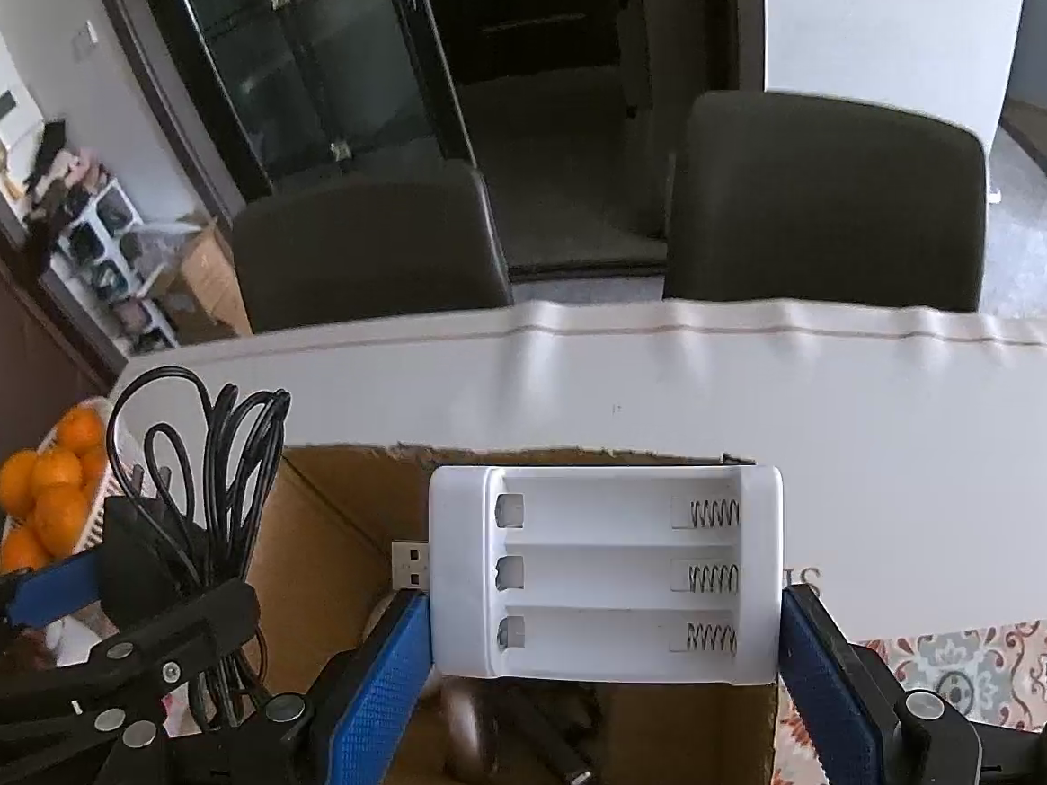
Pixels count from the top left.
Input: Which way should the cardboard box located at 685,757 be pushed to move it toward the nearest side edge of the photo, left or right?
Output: right
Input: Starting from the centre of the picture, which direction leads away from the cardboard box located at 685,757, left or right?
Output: left
